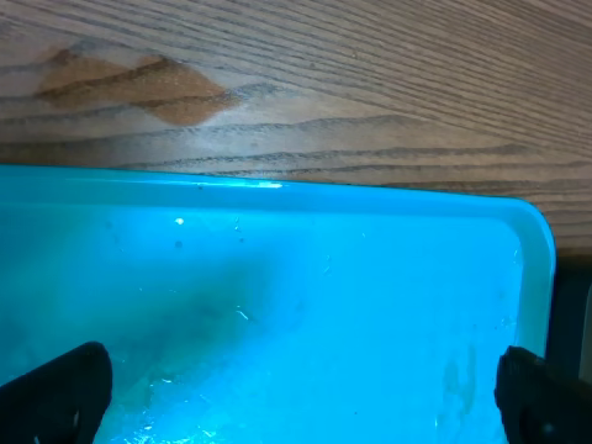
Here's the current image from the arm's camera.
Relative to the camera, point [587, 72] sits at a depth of 0.29 m.
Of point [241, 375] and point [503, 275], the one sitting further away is point [503, 275].
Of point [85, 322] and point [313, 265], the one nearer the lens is point [85, 322].
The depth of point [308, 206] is 0.21 m.
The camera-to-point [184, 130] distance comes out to 0.19 m.
